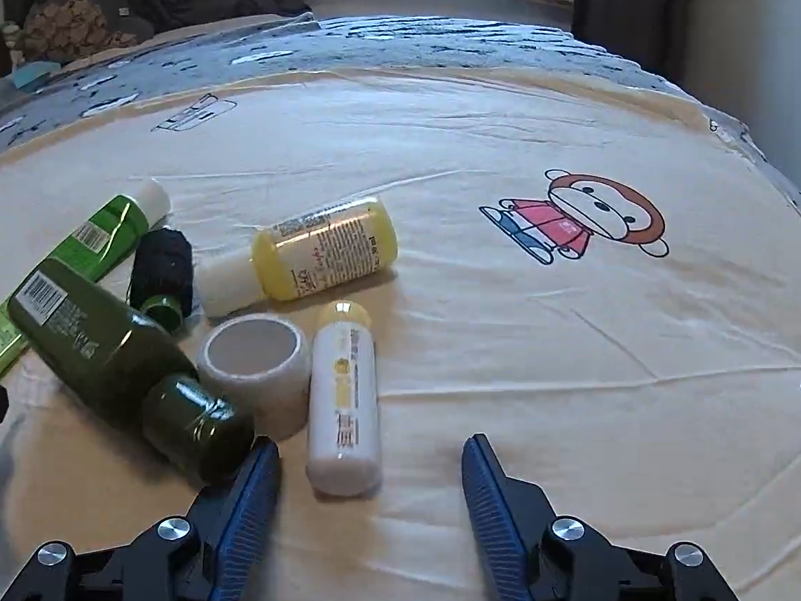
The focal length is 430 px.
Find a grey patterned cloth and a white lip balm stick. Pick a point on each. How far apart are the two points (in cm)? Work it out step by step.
Grey patterned cloth: pixel (471, 43), depth ≈ 52.6 cm
White lip balm stick: pixel (342, 463), depth ≈ 10.8 cm
Offset in the image plane ≈ 51.0 cm
Depth offset = 52.6 − 10.8 = 41.8 cm
Total distance = √(offset in the image plane² + depth offset²) = √(51.0² + 41.8²) = 65.9 cm
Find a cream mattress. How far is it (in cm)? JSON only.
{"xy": [669, 369], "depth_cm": 14.0}
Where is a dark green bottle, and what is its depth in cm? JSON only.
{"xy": [113, 356], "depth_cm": 10.1}
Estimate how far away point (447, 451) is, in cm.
12.6
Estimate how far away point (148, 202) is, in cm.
21.2
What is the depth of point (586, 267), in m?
0.182
